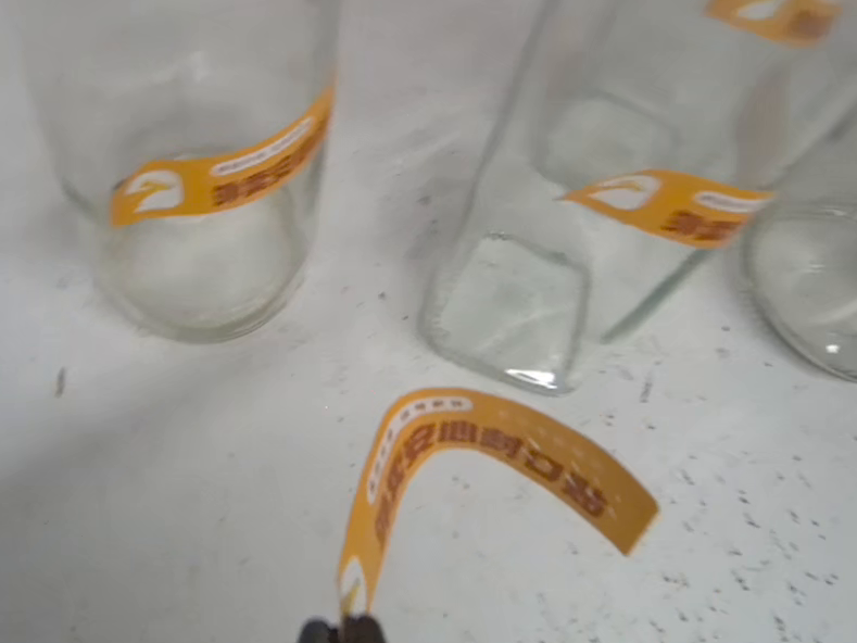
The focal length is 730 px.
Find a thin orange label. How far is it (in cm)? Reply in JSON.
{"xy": [682, 207], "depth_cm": 14.6}
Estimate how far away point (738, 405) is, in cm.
24.2
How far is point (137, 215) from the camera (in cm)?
16.5
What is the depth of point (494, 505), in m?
0.220
